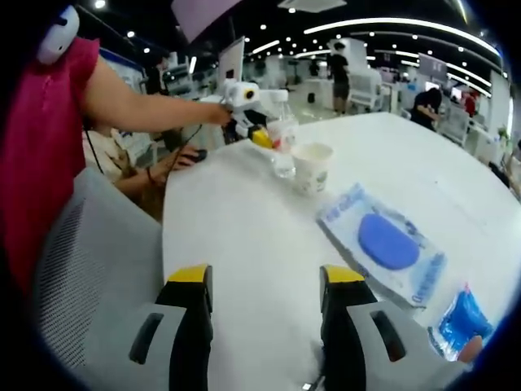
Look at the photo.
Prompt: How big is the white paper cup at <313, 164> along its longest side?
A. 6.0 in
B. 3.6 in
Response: B

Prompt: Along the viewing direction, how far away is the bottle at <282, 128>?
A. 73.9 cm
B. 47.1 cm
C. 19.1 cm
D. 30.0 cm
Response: D

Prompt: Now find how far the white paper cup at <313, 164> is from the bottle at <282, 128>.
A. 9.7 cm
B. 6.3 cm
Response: A

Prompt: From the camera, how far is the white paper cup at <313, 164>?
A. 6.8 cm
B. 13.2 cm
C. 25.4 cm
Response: C

